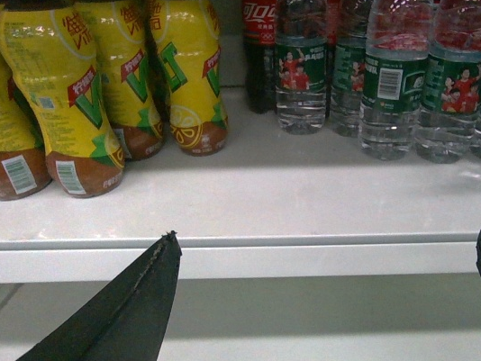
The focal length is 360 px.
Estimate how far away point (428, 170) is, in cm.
39.8
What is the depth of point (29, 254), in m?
0.298
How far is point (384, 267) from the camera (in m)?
0.312
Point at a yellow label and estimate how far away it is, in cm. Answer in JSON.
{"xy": [48, 47], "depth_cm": 27.6}
